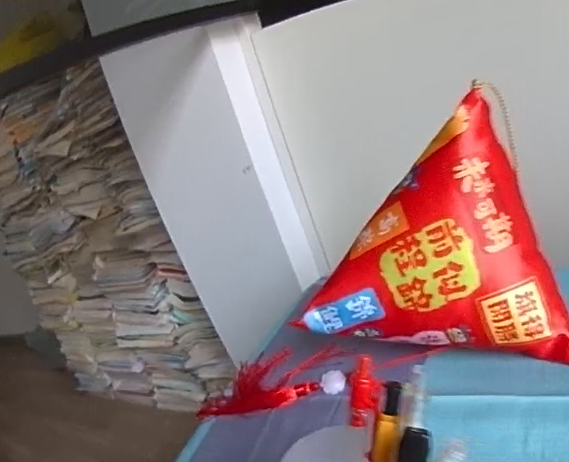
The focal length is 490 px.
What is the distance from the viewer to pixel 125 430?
135.2 centimetres

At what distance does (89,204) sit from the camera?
3.611 ft

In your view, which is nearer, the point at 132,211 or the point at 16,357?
the point at 132,211

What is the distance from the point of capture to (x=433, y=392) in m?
0.325

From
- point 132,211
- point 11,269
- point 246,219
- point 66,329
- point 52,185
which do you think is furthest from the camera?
point 11,269

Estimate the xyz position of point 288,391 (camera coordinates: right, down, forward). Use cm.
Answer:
(0.1, 12.9, 38.1)

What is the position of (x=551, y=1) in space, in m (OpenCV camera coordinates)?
(0.282, -0.291, 0.471)

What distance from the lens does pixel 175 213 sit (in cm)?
83.0

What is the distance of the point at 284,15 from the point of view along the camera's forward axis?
665mm

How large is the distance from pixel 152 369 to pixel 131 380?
0.501ft

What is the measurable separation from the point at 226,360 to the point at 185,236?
1.234ft

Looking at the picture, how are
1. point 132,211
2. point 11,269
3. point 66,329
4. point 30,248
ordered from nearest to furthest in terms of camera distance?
point 132,211
point 30,248
point 66,329
point 11,269

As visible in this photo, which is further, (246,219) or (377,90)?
(246,219)

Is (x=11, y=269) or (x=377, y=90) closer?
(x=377, y=90)

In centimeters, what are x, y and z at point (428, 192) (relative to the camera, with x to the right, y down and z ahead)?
(9.6, -2.8, 32.4)

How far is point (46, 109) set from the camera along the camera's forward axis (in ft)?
4.055

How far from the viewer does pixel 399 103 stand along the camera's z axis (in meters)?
0.626

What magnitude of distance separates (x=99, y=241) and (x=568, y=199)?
3.327 feet

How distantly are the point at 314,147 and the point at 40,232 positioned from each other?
922 mm

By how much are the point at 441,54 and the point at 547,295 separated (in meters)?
0.381

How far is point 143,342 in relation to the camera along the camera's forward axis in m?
1.245

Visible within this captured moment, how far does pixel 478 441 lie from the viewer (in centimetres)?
27.0

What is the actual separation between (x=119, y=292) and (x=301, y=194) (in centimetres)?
66.5
